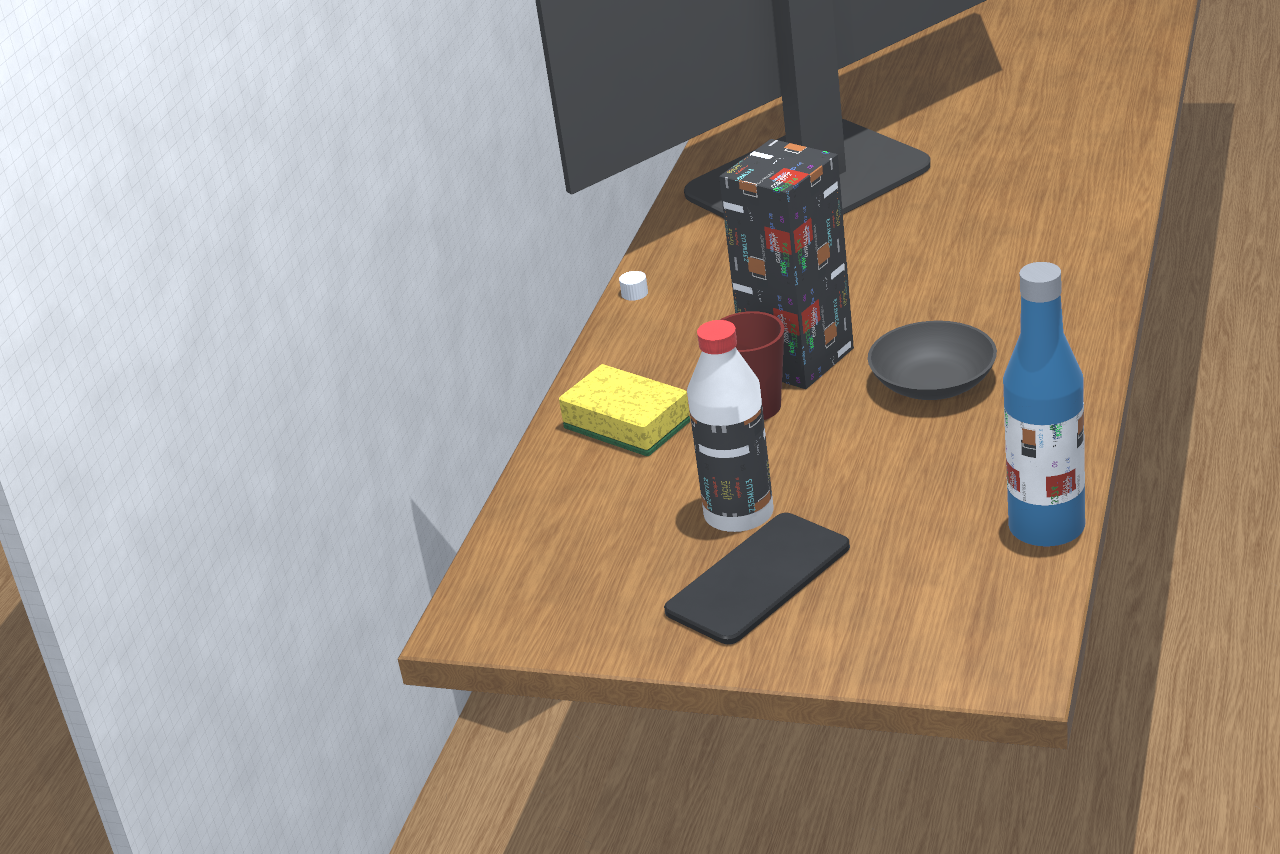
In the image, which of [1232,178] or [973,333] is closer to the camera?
[973,333]

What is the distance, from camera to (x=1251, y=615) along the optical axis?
259.0cm

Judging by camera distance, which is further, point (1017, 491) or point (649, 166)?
point (649, 166)

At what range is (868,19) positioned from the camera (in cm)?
220.4

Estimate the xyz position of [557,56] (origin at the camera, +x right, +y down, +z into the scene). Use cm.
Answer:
(-7.6, -34.0, 197.7)

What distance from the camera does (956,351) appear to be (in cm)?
192.1

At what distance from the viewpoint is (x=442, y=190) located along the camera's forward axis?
2.480 metres

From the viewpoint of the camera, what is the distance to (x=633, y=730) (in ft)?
8.391

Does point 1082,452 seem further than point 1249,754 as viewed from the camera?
No

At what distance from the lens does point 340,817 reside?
90.84 inches

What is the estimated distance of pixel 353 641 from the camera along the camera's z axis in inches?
91.11

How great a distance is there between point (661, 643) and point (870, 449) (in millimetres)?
292

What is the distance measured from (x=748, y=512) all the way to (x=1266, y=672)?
1014mm

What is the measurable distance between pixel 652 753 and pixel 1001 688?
101.0 centimetres

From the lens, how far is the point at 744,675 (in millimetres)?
1607

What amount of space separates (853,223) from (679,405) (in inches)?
15.00

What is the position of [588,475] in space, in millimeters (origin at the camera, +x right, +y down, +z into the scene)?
(-44, 42, 1850)
